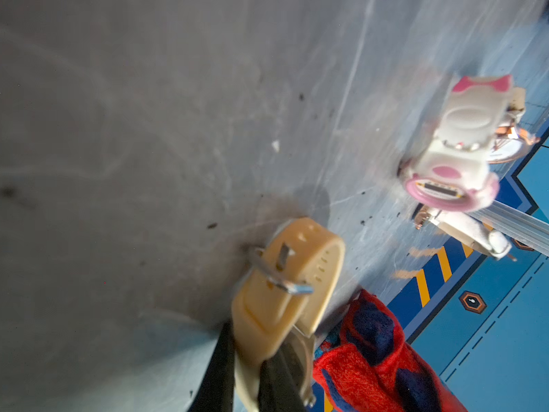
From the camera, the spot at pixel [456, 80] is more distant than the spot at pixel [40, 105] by 0.082 meters.
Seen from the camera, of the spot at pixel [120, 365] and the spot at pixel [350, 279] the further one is the spot at pixel [350, 279].
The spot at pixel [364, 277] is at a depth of 0.215 meters.
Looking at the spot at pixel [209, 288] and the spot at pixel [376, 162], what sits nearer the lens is the spot at pixel [209, 288].
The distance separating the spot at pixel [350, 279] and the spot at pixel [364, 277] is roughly 0.036 meters.
